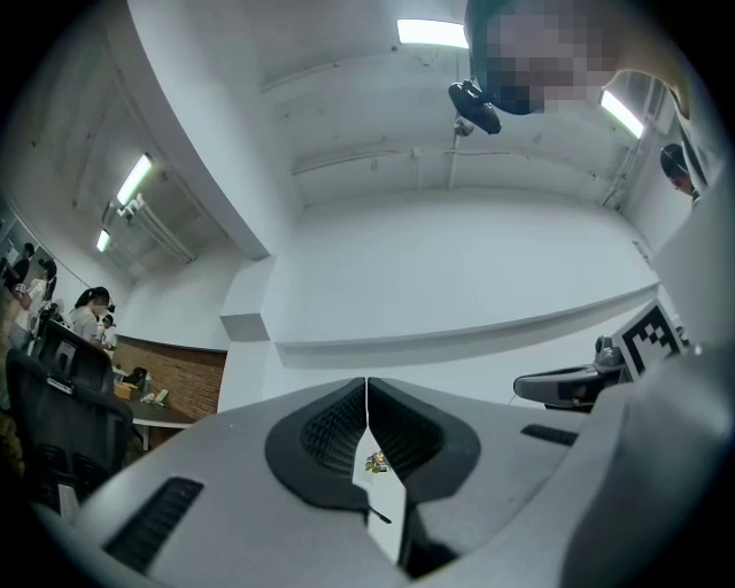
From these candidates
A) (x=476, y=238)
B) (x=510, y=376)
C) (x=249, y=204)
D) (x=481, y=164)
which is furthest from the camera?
(x=481, y=164)

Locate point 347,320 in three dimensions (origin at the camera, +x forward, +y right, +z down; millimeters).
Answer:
(1081, -121, 175)

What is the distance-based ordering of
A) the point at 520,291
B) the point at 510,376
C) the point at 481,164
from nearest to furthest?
1. the point at 510,376
2. the point at 520,291
3. the point at 481,164

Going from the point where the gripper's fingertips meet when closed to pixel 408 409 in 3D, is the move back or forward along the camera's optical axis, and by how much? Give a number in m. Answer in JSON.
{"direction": "back", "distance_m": 0.039}

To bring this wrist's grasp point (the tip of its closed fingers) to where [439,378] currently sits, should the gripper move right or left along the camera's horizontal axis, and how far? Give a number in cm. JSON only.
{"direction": "right", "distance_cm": 43.6}

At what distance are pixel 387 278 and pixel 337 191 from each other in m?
1.38

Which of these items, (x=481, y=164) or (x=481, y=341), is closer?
(x=481, y=341)

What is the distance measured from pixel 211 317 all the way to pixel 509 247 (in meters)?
2.78

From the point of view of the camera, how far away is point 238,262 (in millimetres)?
1731

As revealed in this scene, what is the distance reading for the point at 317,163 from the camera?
1.59 m

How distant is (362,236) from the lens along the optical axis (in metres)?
1.50

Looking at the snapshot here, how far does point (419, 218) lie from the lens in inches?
59.67

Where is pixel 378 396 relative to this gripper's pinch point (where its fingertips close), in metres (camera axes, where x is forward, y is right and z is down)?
(-0.018, -0.001, 0.007)

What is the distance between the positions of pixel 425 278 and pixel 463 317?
361 millimetres

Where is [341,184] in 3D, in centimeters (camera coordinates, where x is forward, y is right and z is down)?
(179.3, -28.6, -125.8)

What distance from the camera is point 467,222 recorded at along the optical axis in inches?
55.42

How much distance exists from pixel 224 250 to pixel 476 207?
3128 mm

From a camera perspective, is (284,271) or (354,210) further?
(354,210)

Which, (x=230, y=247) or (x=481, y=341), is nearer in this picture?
(x=481, y=341)

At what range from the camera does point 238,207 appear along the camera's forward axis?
94.4 cm

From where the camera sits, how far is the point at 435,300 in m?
1.06

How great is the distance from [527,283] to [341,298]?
1.36m

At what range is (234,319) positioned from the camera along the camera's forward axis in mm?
1041

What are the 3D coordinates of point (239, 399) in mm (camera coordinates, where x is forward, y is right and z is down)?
(868, -822, 686)

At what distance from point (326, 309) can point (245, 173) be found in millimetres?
1192

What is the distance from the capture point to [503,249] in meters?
1.18

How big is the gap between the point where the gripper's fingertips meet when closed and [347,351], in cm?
108.9
